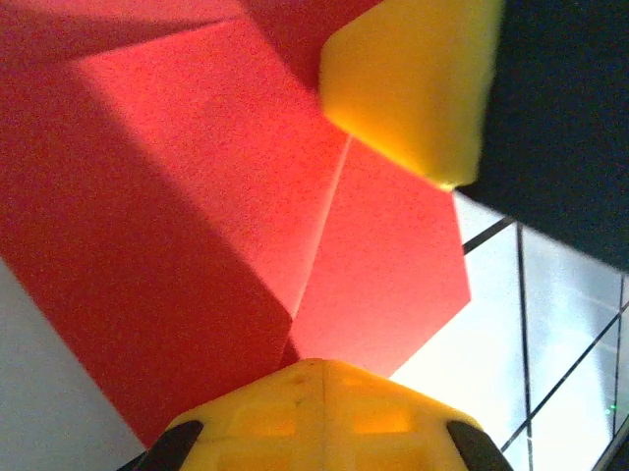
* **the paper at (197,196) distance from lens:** 0.072 m
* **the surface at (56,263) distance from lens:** 0.061 m
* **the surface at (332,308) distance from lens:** 0.095 m
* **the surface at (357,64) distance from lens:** 0.070 m
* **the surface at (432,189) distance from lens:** 0.109 m
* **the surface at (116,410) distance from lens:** 0.070 m
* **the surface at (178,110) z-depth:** 0.067 m
